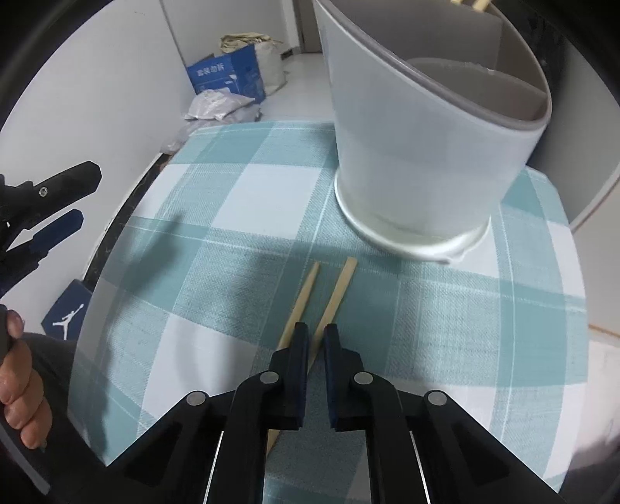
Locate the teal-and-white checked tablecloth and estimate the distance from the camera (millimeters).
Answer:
(240,202), 173 millimeters

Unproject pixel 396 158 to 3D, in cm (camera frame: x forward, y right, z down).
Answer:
(8.8, 3.3, -4.8)

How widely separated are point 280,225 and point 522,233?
194 millimetres

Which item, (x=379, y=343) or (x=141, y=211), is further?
(x=141, y=211)

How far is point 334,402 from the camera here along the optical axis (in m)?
0.068

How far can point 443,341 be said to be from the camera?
0.382 ft

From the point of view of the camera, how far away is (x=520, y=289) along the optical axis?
12.3cm

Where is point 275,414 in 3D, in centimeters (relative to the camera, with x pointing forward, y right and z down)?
(6.3, -1.3, 4.3)

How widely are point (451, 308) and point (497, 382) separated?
0.186 feet

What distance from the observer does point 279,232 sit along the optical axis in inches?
6.19

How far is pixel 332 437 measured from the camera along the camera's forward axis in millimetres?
99

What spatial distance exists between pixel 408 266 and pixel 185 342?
144mm

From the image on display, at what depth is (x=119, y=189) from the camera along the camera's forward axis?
0.715 m

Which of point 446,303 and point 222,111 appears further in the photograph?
point 222,111

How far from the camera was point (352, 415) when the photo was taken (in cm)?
6.3

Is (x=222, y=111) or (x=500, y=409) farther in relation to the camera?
(x=222, y=111)

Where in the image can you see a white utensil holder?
(419,155)

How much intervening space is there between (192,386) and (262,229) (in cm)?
11.2

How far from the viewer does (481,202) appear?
0.094 metres
